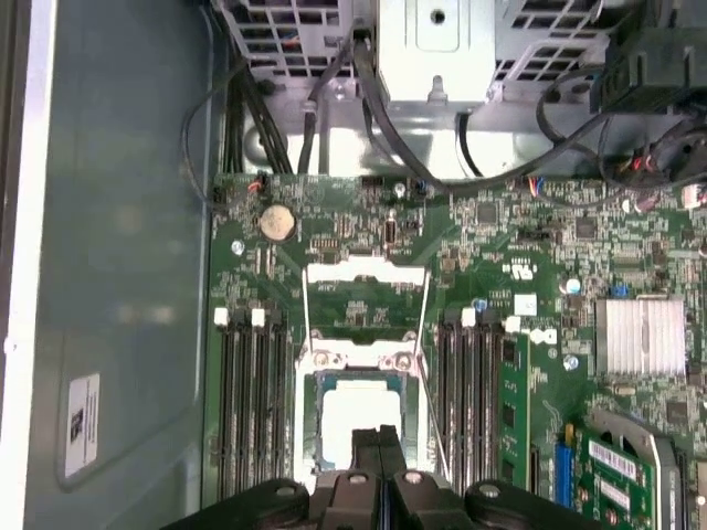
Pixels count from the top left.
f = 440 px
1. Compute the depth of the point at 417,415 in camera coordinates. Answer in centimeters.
24.9 cm.
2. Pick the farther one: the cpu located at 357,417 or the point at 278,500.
The more distant is the cpu located at 357,417.
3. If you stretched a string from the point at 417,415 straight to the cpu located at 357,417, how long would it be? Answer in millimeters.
The distance is about 35 mm.
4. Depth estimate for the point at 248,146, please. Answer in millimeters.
The point at 248,146 sits about 279 mm away.
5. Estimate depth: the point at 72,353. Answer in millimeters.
About 136 mm.
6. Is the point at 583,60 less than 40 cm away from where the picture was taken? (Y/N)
Y
